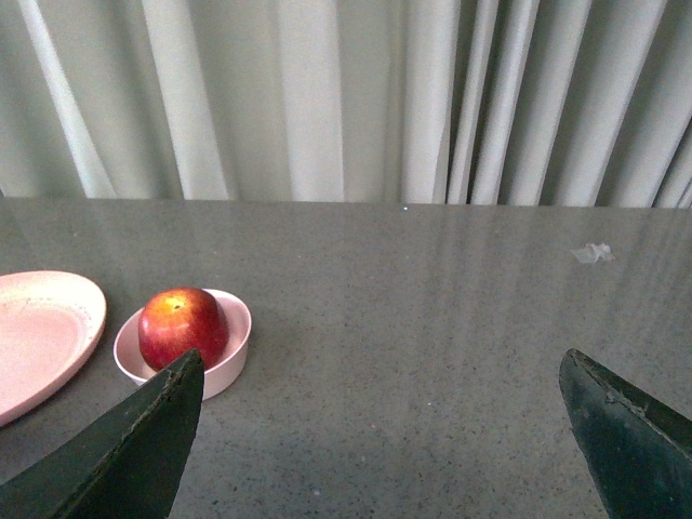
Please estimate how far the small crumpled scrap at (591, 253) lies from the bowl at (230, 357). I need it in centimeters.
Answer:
48.6
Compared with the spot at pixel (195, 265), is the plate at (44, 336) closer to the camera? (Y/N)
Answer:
Y
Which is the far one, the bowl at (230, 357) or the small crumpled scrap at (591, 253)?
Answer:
small crumpled scrap
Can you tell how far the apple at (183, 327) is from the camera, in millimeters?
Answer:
353
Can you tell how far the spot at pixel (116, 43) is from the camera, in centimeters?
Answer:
59.4
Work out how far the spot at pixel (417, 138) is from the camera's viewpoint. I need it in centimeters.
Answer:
64.7
